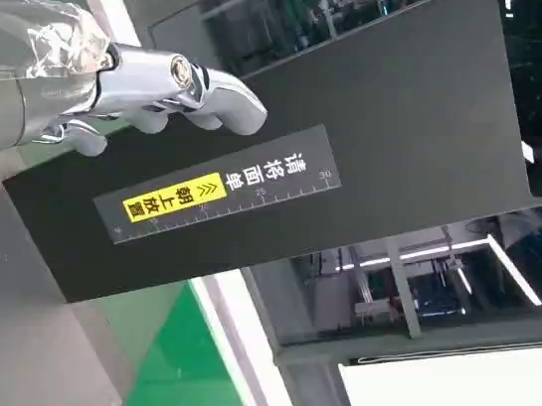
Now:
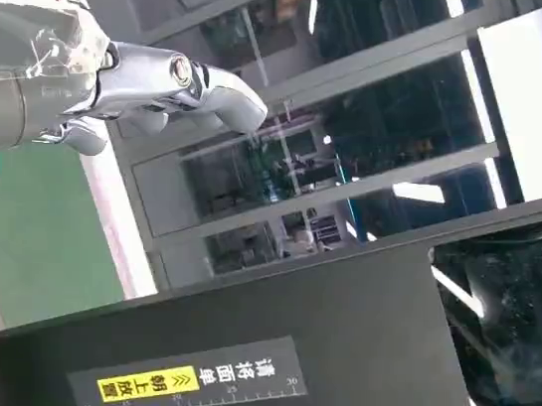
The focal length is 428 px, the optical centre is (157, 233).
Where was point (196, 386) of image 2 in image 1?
[223, 193]
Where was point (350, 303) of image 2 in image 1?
[392, 73]
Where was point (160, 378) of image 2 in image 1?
[186, 190]
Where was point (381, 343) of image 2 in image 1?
[427, 117]
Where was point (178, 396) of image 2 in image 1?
[205, 206]
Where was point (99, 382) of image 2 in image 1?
[125, 203]
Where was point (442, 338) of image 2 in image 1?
[501, 100]
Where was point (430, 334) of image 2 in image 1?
[487, 96]
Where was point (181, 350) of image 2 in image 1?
[204, 158]
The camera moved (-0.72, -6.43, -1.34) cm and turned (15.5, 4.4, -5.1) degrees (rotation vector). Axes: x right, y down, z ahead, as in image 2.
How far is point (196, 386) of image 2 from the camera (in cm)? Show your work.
In image 1: (223, 193)
Lens distortion: small
With the camera's turn undone = (223, 193) rotated by (-15.5, -4.4, 5.1) degrees = (188, 314)
Parallax in y = 314 − 386 = -72 px
Pixels from centre = 314 − 233 = 81 px
Depth = (focal length × move down − pixels from centre × move ahead) / parallax = (428 × (-6.43) − 81 × (-1.34)) / (-72) = (-2752.04 − (-108.54)) / (-72) = -2643.5 / (-72) = 36.7 cm
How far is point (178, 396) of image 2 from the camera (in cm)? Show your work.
In image 1: (205, 206)
Lens distortion: small
With the camera's turn undone = (205, 206) rotated by (-15.5, -4.4, 5.1) degrees = (169, 326)
Parallax in y = 326 − 396 = -70 px
Pixels from centre = 326 − 233 = 93 px
Depth = (focal length × move down − pixels from centre × move ahead) / parallax = (428 × (-6.43) − 93 × (-1.34)) / (-70) = (-2752.04 − (-124.62)) / (-70) = -2627.42 / (-70) = 37.5 cm
